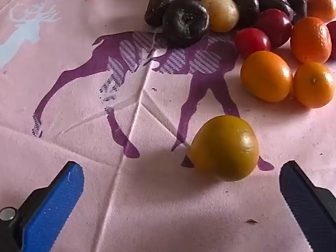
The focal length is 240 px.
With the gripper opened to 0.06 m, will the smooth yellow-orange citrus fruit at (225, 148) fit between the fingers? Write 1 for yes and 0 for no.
1
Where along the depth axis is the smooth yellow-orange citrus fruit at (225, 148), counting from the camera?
about 4.6 in
